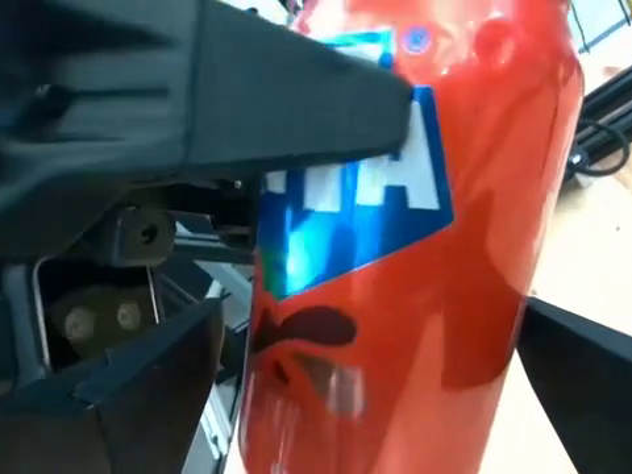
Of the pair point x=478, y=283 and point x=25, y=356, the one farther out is point x=25, y=356.
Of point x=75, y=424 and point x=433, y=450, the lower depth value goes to point x=75, y=424.
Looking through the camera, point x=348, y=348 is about 3.1 inches away.
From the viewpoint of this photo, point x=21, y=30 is 2.9 inches away.
